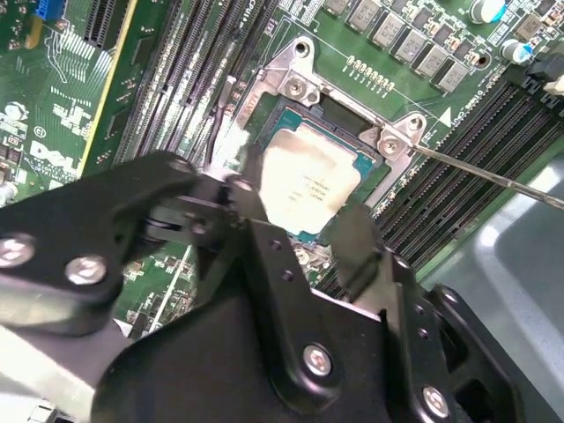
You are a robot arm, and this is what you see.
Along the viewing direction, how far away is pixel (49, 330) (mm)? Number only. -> 56
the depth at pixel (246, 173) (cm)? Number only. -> 13.0
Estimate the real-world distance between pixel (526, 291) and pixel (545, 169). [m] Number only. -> 0.058
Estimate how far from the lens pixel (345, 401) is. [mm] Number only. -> 65
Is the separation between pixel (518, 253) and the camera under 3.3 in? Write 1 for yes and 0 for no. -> 0
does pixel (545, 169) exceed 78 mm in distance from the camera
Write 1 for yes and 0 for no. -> 1
